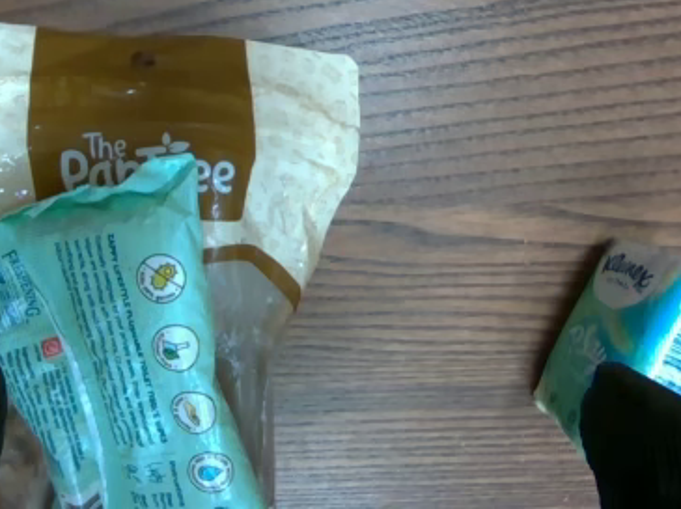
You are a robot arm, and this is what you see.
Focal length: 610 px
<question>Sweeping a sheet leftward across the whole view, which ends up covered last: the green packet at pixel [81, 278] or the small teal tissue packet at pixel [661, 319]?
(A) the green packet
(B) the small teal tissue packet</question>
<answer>A</answer>
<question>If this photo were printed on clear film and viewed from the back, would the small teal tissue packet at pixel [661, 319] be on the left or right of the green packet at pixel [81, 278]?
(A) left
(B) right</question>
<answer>A</answer>
